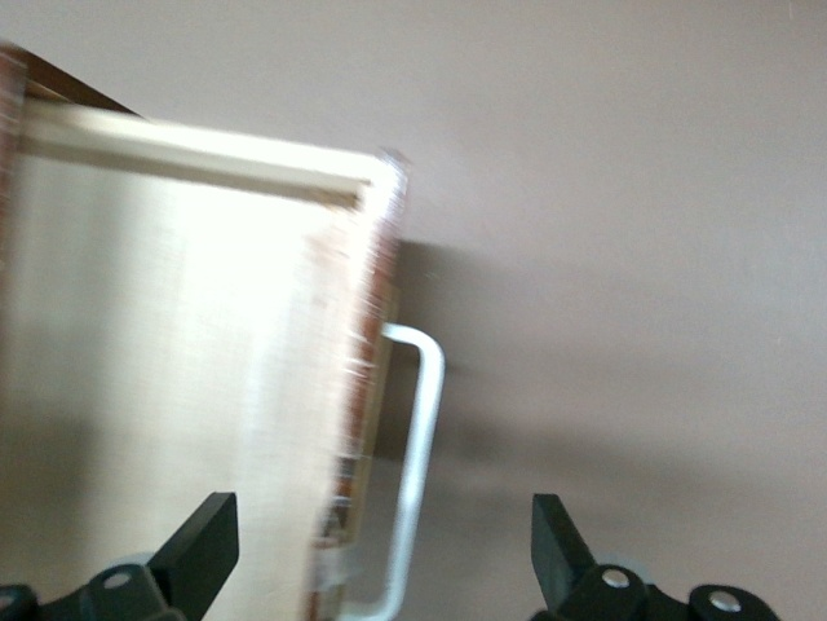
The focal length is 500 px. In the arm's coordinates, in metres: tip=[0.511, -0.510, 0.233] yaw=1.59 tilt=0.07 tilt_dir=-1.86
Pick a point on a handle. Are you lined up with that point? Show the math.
Handle: at (432, 359)
Where the gripper would land: (425, 373)
Error right in the picture ≈ 0.011 m
Error up in the picture ≈ 0.027 m
Picture right, in the arm's axes = (cos(yaw), sin(yaw)) = (cos(1.59), sin(1.59)) = (-0.019, 1.000)
Picture up, in the arm's axes = (-sin(yaw), cos(yaw)) = (-1.000, -0.019)
Move = error right × picture right + error up × picture up = 0.011 × (-0.019, 1.000) + 0.027 × (-1.000, -0.019) = (-0.027, 0.010) m
New position = tip + move = (0.511, -0.510) + (-0.027, 0.010) = (0.484, -0.500) m
Length of the move = √((-0.027)² + 0.010²) = 0.029 m
Lined up (within 0.02 m)? 0.029 ≥ 0.02, so no
